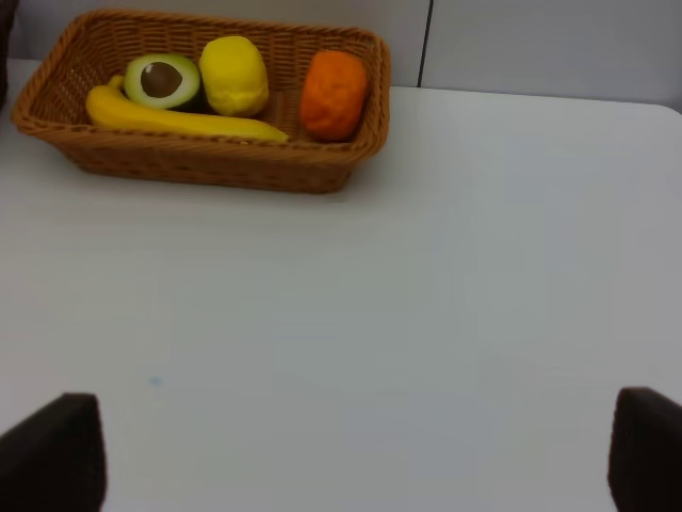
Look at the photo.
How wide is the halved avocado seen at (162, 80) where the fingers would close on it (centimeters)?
About 6.9cm.
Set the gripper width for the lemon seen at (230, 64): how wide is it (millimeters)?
About 54mm.
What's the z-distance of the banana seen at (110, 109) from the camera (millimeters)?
About 542mm.
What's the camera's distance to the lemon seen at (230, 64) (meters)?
About 0.551m.
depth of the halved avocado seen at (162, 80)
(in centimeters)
About 55.8cm.
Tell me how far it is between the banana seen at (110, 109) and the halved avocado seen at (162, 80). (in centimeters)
About 5.1cm.
